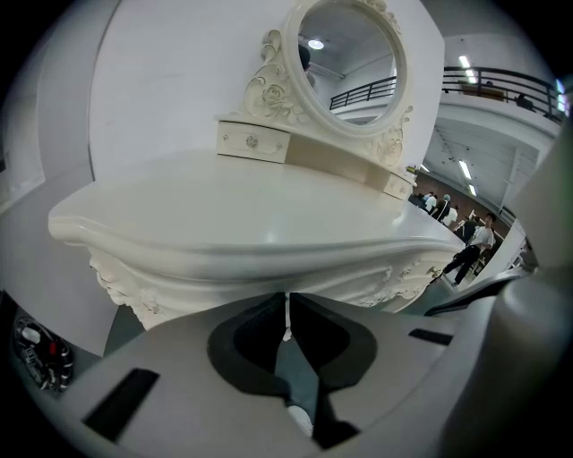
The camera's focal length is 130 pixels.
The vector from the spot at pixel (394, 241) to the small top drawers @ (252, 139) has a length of 320 mm.
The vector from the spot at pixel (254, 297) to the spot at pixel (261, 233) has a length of 53 mm.
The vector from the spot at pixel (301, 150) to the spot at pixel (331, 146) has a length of 106 mm.
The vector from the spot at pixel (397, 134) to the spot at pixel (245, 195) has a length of 682 mm.
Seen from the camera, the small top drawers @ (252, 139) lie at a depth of 266 mm.
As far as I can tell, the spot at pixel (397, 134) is 397 mm from the camera.
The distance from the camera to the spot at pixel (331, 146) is 314 mm.
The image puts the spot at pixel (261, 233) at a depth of 77 mm.
